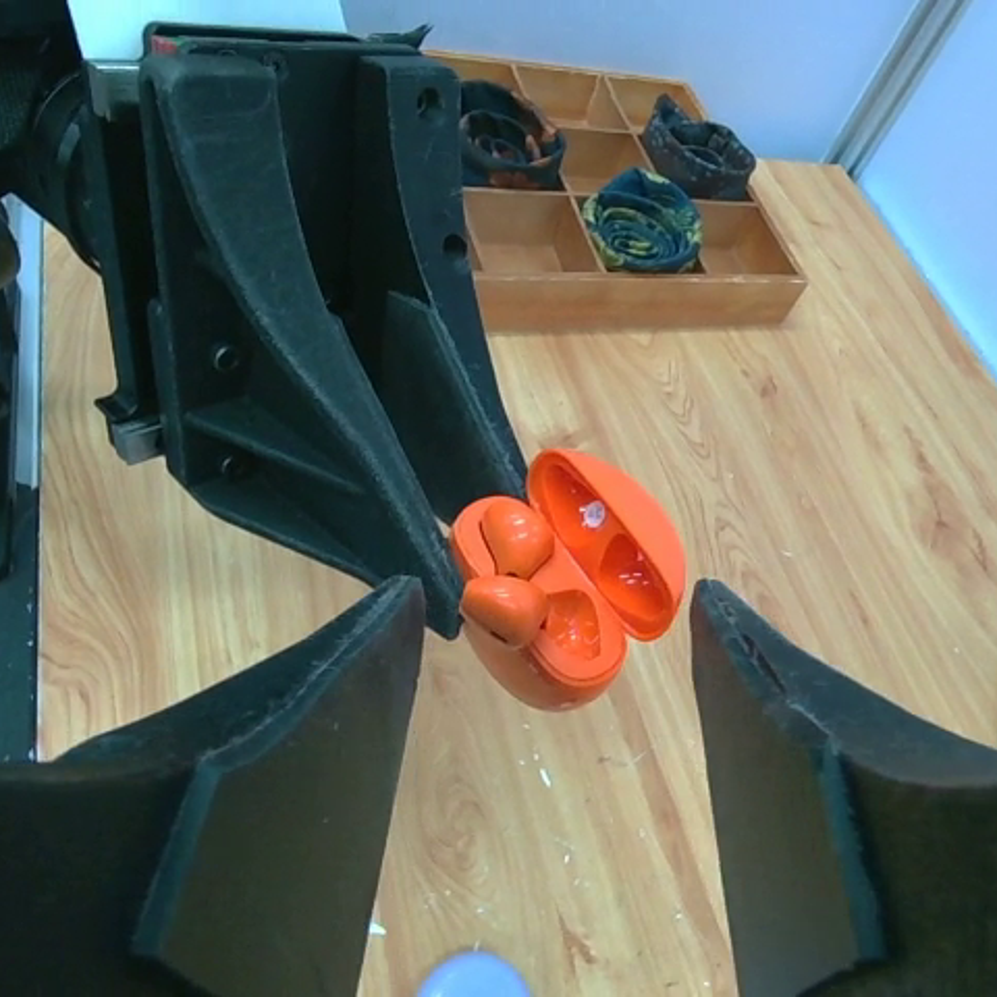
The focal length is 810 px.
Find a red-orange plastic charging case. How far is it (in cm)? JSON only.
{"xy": [611, 576], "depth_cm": 17.1}
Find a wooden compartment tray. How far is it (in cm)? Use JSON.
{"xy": [543, 281], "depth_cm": 52.9}
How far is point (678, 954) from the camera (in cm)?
36.5
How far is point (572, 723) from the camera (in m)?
0.413
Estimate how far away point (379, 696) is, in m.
0.119
